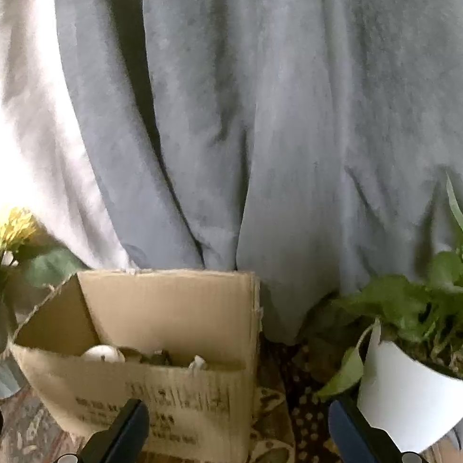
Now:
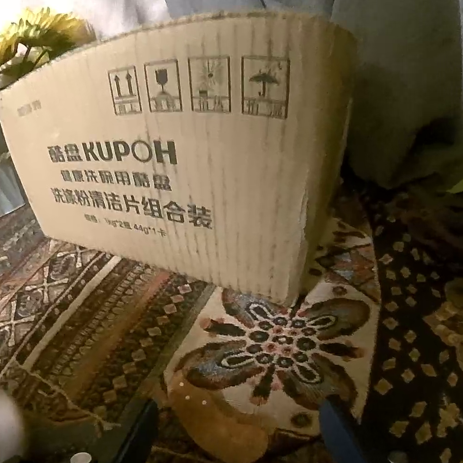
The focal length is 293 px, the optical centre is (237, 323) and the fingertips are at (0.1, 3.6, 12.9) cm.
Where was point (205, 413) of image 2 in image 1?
out of view
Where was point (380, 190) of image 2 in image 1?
[288, 349]
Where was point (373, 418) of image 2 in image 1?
out of view
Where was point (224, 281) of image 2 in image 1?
[205, 459]
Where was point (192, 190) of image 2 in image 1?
[184, 431]
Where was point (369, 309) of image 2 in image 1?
[288, 451]
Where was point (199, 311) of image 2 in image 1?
out of view
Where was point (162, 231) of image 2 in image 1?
[165, 443]
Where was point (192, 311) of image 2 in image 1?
out of view
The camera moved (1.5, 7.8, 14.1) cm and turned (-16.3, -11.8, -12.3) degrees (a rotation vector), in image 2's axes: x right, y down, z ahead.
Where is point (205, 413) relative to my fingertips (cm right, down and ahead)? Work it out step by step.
Match in image 1: out of view, so can't triangulate
Estimated depth ≈ 13.0 cm
Right of the camera ≈ -1.5 cm
Down from the camera ≈ 4.2 cm
Offset = (right, down, depth) - fingertips = (-1.5, 4.2, 13.0) - (0.1, 3.6, 12.9) = (-1.6, 0.6, 0.1) cm
Between the fingers? yes
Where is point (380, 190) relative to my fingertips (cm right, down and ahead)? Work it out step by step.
Match in image 1: (288, 349)
Lens distortion: too large to triangulate
Estimated depth ≈ 24.4 cm
Right of the camera ≈ 14.2 cm
Down from the camera ≈ -13.2 cm
Offset = (right, down, depth) - fingertips = (14.2, -13.2, 24.4) - (0.1, 3.6, 12.9) = (14.1, -16.8, 11.5) cm
Between the fingers? no
